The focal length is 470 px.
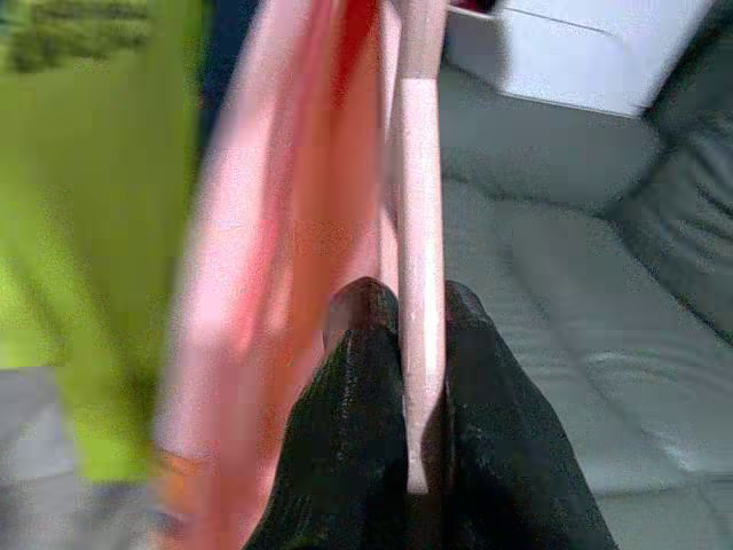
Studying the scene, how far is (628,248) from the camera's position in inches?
32.06

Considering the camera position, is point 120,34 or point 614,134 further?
point 614,134

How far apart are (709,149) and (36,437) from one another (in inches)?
49.10

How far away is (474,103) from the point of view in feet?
2.62

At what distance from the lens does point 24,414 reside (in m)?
0.81

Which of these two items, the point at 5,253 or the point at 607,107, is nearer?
the point at 5,253

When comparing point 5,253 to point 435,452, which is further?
point 5,253

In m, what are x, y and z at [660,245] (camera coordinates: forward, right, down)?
(0.779, 0.496, -0.044)

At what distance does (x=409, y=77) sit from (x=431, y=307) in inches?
1.50

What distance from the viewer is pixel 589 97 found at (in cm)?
86.5

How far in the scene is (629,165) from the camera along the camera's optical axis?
868mm

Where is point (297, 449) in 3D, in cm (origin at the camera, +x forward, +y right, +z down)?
(5.8, -0.9, 2.2)

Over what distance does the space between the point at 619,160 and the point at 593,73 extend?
0.545 ft

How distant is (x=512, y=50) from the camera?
784 millimetres

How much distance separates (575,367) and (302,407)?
0.56 metres

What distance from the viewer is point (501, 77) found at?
2.701 feet

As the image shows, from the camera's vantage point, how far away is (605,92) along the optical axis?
2.838ft
